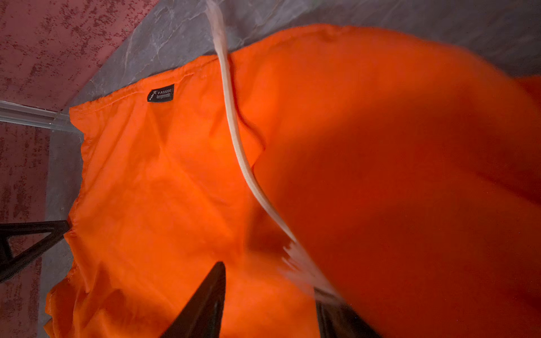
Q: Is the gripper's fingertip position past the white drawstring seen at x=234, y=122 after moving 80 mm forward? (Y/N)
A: Y.
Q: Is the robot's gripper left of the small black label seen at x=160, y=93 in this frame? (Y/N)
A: N.
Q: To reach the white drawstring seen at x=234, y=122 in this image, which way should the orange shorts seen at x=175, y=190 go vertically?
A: up
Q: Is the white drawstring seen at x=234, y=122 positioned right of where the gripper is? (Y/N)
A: N.
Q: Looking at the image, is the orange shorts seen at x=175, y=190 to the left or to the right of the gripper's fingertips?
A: left
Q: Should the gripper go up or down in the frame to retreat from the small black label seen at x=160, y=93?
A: down
